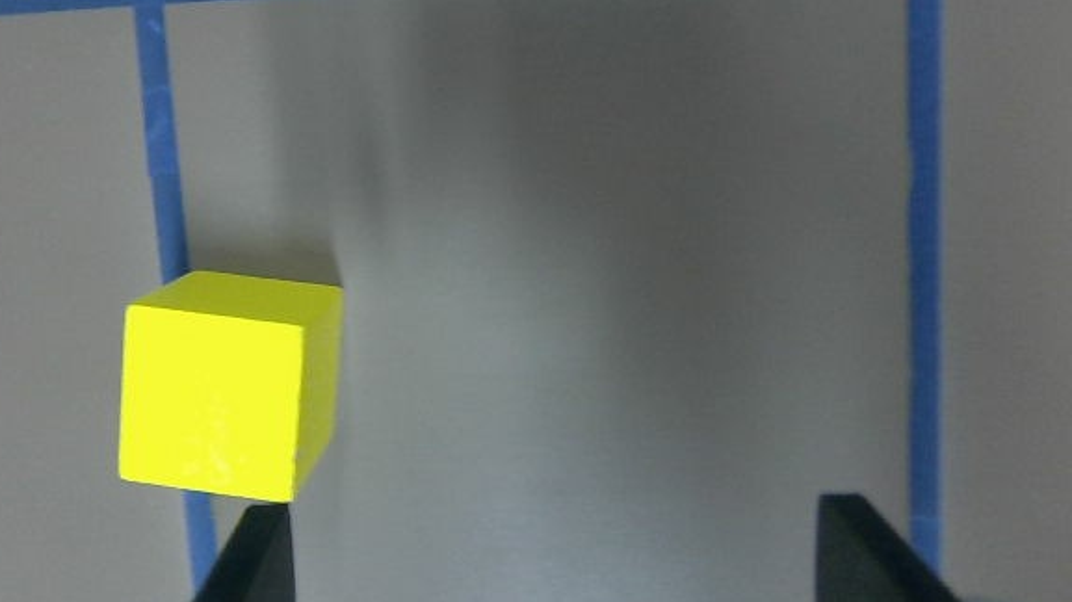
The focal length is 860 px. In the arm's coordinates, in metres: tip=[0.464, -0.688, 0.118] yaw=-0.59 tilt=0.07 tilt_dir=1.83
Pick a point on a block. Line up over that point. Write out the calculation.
Block: at (227, 353)
Where the gripper would land: (544, 362)
Gap right in the picture ≈ -0.087 m
Gap up in the picture ≈ 0.015 m
Picture right, in the arm's axes = (cos(yaw), sin(yaw)) = (cos(-0.59), sin(-0.59)) = (0.831, -0.556)
Picture up, in the arm's axes = (-sin(yaw), cos(yaw)) = (0.556, 0.831)
Move = gap right × picture right + gap up × picture up = -0.087 × (0.831, -0.556) + 0.015 × (0.556, 0.831) = (-0.064, 0.061) m
Target = tip + move = (0.464, -0.688) + (-0.064, 0.061) = (0.400, -0.627) m
Length of the move = √((-0.064)² + 0.061²) = 0.088 m
Lined up to begin with (within 0.02 m)? 0.088 ≥ 0.02, so no
